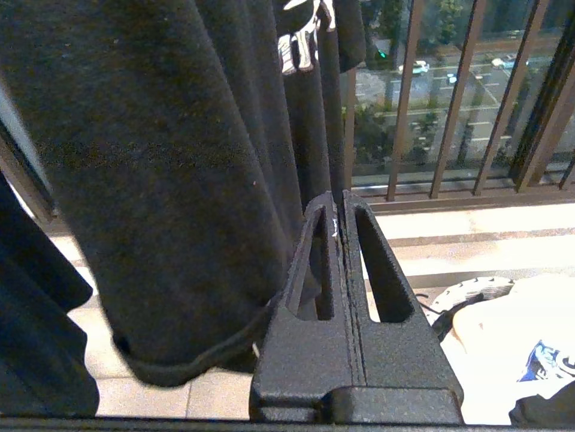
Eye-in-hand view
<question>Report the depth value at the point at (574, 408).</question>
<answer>That's 69.5 cm.</answer>
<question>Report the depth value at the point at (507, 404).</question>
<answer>That's 69.2 cm.</answer>
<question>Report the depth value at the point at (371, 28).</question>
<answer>That's 85.4 cm.</answer>
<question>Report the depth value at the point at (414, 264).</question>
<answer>That's 110.7 cm.</answer>
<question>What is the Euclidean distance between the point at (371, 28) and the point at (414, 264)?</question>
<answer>I'd say 63.6 cm.</answer>
